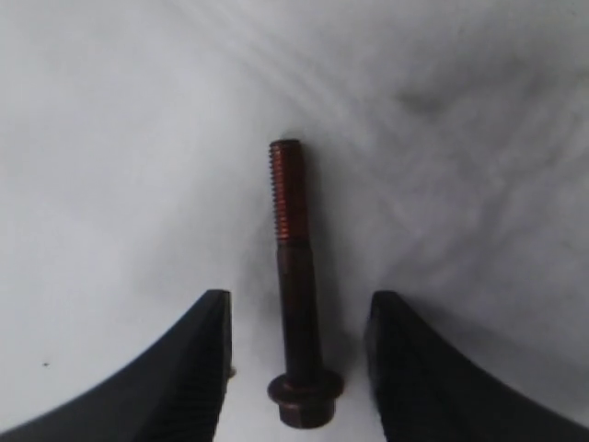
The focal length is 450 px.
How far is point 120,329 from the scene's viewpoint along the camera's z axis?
155mm

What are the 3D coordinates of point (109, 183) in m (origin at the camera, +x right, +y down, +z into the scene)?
(-0.061, -0.006, 0.150)

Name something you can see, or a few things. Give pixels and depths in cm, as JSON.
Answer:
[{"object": "reddish-brown bolt", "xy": [296, 276], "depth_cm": 12.3}]

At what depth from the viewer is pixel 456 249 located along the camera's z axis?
0.118m

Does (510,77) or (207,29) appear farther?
(207,29)

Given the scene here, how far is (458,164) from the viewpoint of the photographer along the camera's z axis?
116 millimetres

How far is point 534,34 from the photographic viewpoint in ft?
0.353

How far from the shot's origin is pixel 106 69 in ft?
0.477

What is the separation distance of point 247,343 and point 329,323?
0.028 meters

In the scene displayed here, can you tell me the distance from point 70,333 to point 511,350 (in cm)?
14.2

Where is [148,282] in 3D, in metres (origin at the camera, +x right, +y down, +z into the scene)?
(-0.048, 0.027, 0.149)

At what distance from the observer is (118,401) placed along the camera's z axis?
0.067m

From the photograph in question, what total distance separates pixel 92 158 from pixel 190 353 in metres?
0.093

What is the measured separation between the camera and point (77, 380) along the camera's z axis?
16.3 centimetres

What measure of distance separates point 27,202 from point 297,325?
0.353 ft

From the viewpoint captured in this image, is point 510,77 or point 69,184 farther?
point 69,184

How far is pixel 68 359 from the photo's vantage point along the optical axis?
164 mm

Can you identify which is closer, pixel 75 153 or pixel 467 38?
pixel 467 38
